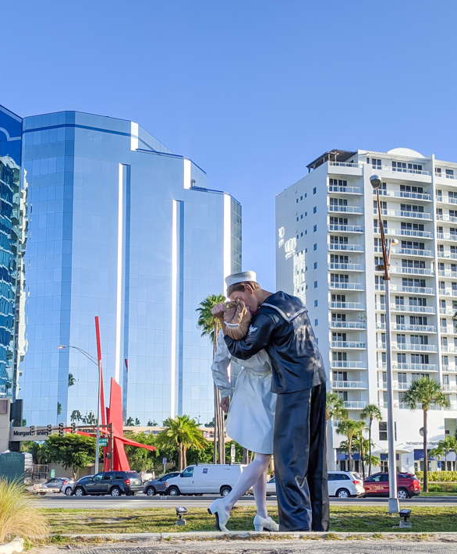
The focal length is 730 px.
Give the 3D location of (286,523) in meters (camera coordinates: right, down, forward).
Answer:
(0.66, 2.81, 8.26)

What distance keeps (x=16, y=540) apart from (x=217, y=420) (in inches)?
2211

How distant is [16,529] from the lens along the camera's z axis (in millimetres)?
8563

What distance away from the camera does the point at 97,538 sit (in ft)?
28.6

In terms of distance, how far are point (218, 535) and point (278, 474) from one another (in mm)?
998

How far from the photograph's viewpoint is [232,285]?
28.5 feet

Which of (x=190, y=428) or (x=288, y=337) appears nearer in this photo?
(x=288, y=337)

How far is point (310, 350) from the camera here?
27.6 feet

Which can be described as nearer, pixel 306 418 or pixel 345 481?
pixel 306 418

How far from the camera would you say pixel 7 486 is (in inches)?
361

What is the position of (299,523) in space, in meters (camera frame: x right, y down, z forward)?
(0.81, 2.79, 8.20)

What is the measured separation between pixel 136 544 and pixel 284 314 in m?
3.09

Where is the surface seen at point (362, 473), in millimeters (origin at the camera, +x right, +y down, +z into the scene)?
(13525, 19838, 73248)

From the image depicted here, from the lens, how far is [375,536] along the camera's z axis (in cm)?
887

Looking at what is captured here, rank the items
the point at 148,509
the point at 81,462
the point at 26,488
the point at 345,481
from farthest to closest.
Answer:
the point at 81,462, the point at 345,481, the point at 148,509, the point at 26,488

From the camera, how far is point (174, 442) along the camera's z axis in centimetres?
6812

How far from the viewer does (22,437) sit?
70.4 metres

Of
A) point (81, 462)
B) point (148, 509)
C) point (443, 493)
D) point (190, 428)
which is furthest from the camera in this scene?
point (81, 462)

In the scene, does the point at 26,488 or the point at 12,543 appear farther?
the point at 26,488

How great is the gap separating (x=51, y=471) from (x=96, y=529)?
73.0 meters

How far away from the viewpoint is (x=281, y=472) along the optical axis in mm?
8139

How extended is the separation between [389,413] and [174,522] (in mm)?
9318

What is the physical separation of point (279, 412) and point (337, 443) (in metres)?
71.6
